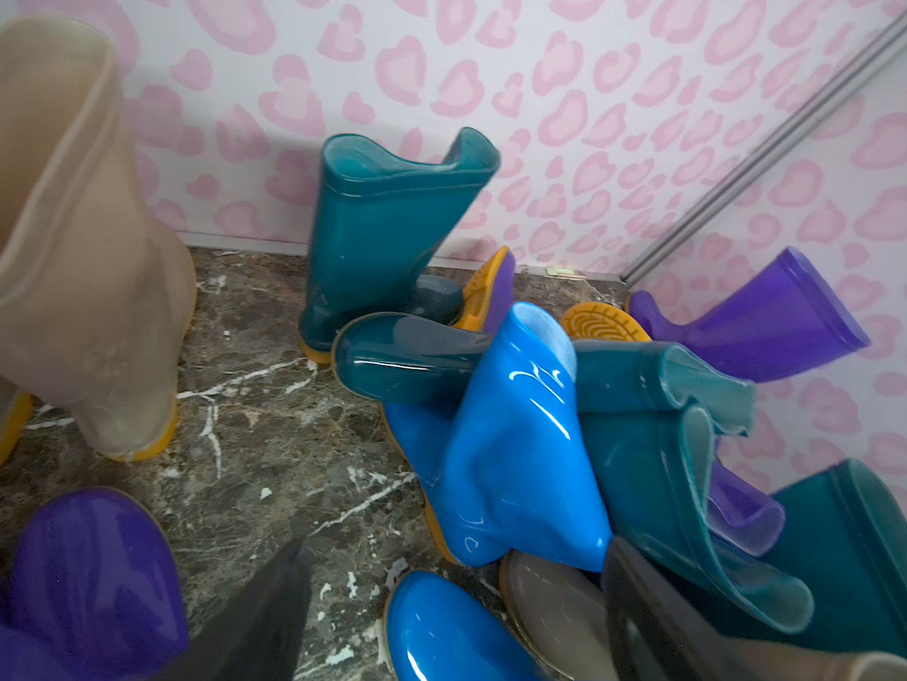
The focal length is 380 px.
Can you tell how far the beige boot seen at (58, 286) is from the camera?
(1) 16.4 centimeters
(2) 9.0 centimeters
(3) 29.8 centimeters

1

What's the depth to the shiny purple rubber rain boot seen at (97, 596)?
(1) 56.9 centimeters
(2) 25.8 centimeters
(3) 38.3 centimeters

2

Lateral offset, tool tip to the beige boot seen at (58, 286)?
(1) 17.0 centimeters to the left
(2) 17.0 centimeters to the right

1

alignment move for the shiny purple rubber rain boot seen at (97, 596)?
(1) 24.2 centimeters to the right / 17.3 centimeters up
(2) 24.2 centimeters to the left / 17.3 centimeters down
(3) 24.2 centimeters to the right / 17.3 centimeters down
(4) 24.2 centimeters to the left / 17.3 centimeters up

2

